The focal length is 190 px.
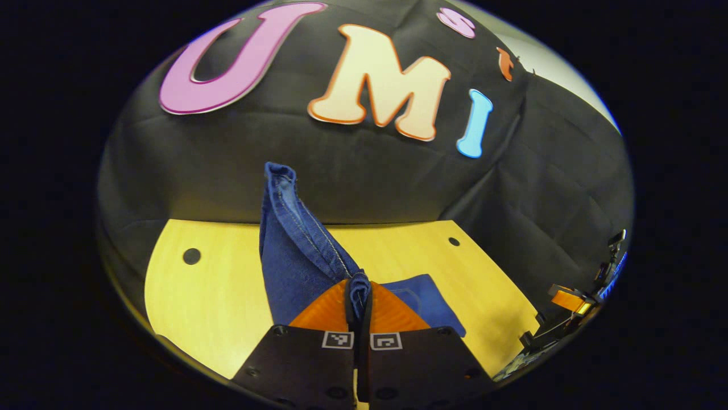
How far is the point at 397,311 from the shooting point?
9.0cm

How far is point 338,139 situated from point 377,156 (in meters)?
0.110

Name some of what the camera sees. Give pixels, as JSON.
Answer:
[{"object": "yellow table", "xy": [215, 284]}, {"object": "blue jeans", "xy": [296, 255]}]

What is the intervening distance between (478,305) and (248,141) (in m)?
0.698

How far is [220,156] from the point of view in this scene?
0.846ft

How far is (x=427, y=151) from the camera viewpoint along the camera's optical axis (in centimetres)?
45.1

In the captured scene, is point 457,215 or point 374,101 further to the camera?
point 457,215

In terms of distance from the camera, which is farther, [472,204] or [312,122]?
[472,204]

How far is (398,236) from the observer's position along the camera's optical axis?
1.855 feet

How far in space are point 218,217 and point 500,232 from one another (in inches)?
42.42

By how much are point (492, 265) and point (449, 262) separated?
0.235 meters

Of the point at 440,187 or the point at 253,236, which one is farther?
the point at 440,187

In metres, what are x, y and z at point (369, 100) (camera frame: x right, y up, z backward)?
(0.010, 0.243, -0.301)

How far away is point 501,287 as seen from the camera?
1.426 feet

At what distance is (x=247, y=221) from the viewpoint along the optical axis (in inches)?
15.68

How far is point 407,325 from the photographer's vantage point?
7.5cm

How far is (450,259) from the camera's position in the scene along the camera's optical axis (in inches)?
20.46

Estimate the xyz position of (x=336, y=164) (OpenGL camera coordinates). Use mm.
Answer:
(-60, 108, -381)
